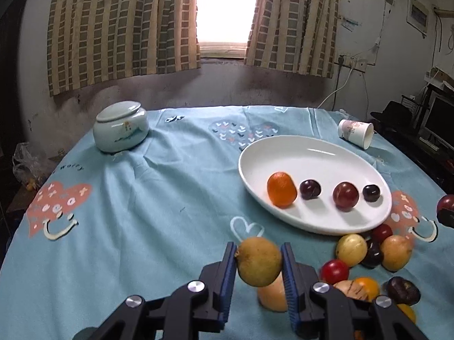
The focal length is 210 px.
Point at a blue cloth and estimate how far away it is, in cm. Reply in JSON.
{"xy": [158, 211], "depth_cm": 25.8}
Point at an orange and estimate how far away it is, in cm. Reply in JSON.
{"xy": [281, 188], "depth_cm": 26.3}
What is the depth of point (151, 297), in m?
0.17
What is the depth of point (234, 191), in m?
0.31
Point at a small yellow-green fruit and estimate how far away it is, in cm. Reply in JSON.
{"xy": [258, 257], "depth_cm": 10.5}
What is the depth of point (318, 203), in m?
0.30
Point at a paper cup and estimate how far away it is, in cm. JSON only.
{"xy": [358, 133], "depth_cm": 46.1}
